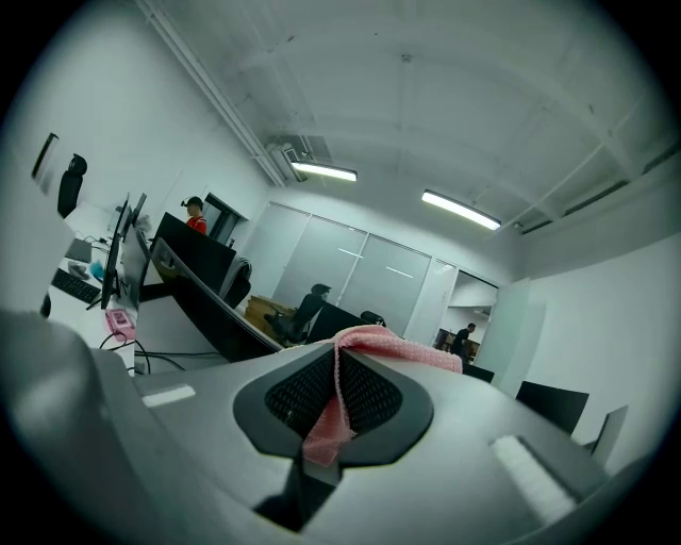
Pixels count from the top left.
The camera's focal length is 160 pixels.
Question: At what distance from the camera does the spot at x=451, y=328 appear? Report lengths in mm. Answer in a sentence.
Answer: The distance from the camera to the spot at x=451, y=328 is 2414 mm.

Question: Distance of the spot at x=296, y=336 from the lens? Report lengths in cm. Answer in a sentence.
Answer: The estimated depth of the spot at x=296, y=336 from the camera is 188.0 cm.

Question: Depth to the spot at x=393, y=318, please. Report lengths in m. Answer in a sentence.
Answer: From the lens, the spot at x=393, y=318 is about 2.387 m away.

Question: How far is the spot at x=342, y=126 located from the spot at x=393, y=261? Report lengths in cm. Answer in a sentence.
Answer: A straight line from the spot at x=342, y=126 to the spot at x=393, y=261 would be 236.8 cm long.

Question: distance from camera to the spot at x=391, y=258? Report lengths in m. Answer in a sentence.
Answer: The distance between the lens and the spot at x=391, y=258 is 2.598 m.

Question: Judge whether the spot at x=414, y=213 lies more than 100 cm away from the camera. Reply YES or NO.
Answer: YES.

